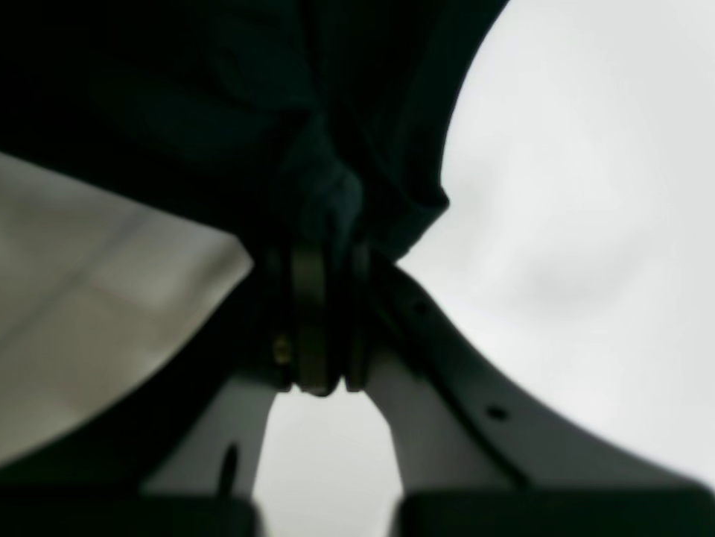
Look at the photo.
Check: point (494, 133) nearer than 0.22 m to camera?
Yes.
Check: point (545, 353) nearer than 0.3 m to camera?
Yes.
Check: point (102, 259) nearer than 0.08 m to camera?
No.
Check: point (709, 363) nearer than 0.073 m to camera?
No.
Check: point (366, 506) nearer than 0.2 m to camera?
Yes.
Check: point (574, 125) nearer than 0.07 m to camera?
No.
